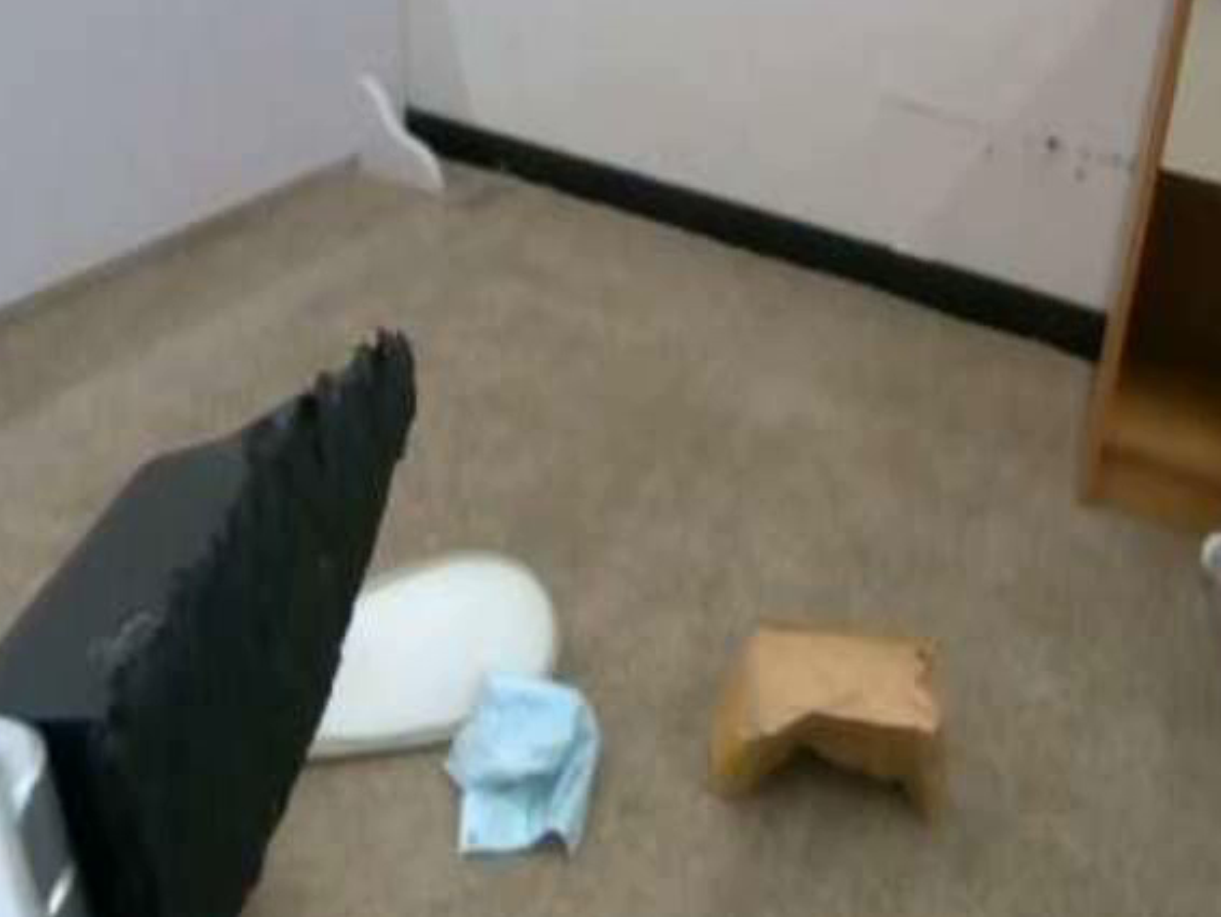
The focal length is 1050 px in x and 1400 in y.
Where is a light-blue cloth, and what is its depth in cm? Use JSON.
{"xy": [527, 756], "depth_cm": 69.1}
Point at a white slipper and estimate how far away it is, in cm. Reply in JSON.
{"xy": [436, 646], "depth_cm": 75.1}
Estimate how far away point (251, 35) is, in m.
1.32
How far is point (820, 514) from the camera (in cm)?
100.9
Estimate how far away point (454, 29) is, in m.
1.56
